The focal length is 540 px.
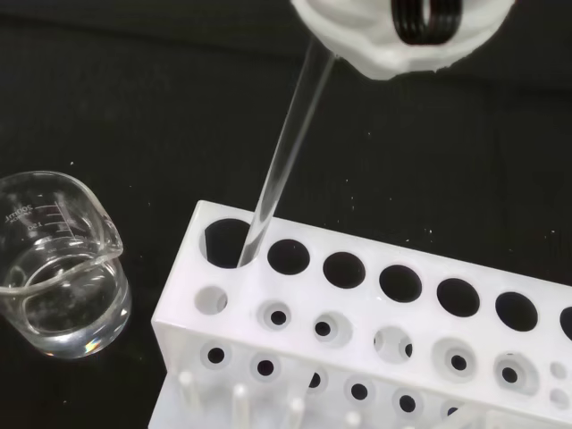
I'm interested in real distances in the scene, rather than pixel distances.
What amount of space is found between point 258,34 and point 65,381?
0.328 metres

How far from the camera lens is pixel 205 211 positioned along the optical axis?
28.5 cm

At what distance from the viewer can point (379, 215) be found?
40.0 cm

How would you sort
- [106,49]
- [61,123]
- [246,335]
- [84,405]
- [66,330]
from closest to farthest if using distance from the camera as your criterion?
1. [246,335]
2. [66,330]
3. [84,405]
4. [61,123]
5. [106,49]

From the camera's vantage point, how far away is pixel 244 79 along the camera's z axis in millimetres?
460

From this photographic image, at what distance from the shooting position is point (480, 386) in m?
0.250

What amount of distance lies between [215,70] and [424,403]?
0.308m

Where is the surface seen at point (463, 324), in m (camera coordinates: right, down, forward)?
(0.084, 0.053, 0.263)

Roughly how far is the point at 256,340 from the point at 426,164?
239 mm

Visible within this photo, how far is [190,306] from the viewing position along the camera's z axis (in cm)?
25.7

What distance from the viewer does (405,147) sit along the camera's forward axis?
0.437 metres

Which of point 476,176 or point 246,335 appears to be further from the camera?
point 476,176

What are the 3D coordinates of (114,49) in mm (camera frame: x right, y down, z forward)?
(-147, -140, 465)

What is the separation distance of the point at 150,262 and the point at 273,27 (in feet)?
0.841

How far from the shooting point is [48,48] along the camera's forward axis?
458mm

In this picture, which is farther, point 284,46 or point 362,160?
point 284,46

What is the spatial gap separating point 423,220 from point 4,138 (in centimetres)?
31.4

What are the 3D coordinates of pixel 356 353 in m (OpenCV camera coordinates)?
(0.031, 0.064, 0.251)

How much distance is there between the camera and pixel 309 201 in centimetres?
40.1

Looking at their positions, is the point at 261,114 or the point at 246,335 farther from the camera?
the point at 261,114

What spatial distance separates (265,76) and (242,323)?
0.886 ft

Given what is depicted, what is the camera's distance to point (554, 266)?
39.0 centimetres

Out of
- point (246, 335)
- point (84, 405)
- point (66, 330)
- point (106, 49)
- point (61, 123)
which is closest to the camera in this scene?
point (246, 335)
